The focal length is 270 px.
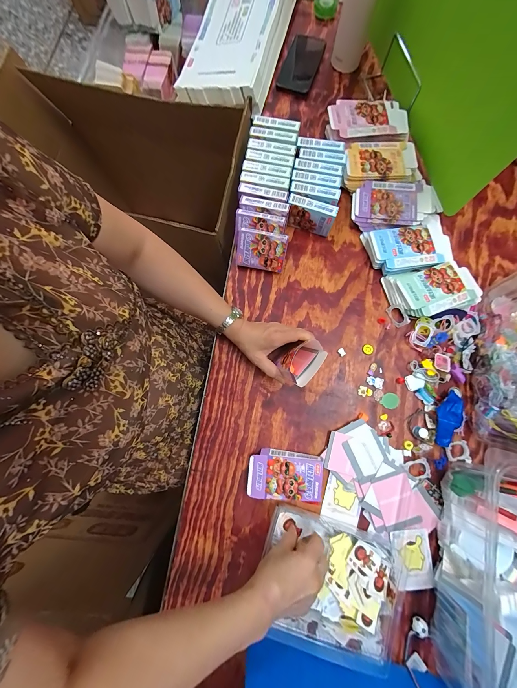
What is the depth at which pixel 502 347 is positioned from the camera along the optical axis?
0.46 m

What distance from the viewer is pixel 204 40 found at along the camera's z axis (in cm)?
65.5

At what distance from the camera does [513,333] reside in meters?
0.49

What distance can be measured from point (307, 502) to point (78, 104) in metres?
1.03

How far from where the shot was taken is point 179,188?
78.5 cm

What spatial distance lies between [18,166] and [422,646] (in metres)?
0.79

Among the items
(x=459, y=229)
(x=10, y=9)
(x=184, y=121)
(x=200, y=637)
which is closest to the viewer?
(x=200, y=637)

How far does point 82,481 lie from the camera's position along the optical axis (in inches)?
8.72

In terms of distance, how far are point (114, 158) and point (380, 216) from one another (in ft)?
2.44

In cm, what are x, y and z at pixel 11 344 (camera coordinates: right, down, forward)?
(-17.6, 0.0, 19.0)

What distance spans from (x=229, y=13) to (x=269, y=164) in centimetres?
47.8

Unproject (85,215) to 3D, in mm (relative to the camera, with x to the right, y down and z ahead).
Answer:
(-178, -132, 274)

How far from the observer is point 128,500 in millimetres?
792

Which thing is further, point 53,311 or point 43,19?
point 43,19

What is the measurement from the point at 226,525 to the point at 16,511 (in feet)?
1.12

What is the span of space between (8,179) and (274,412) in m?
0.43

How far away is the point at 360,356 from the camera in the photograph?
1.651 ft

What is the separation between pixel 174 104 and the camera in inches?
23.84

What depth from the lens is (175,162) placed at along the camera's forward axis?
0.73 m

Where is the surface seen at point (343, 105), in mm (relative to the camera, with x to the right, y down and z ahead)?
(181, -510, 570)

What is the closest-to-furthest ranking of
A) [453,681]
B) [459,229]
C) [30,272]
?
[30,272] → [453,681] → [459,229]

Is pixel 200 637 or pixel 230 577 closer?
pixel 200 637

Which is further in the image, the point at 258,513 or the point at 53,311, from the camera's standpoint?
the point at 258,513
